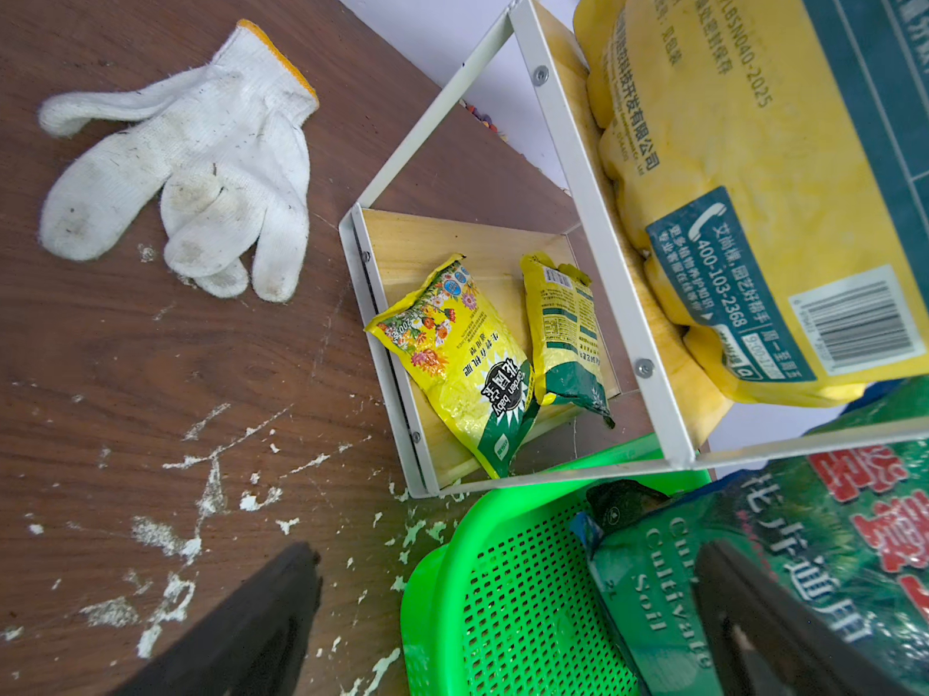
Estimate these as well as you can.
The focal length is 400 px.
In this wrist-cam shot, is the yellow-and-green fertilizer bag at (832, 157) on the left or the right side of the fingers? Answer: right
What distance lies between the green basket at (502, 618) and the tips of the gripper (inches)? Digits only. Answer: 9.9
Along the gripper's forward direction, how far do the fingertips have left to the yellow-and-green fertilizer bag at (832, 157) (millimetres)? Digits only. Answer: 60
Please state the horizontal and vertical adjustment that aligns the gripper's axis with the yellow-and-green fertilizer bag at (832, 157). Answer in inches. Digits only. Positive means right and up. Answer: [3.7, 3.1]
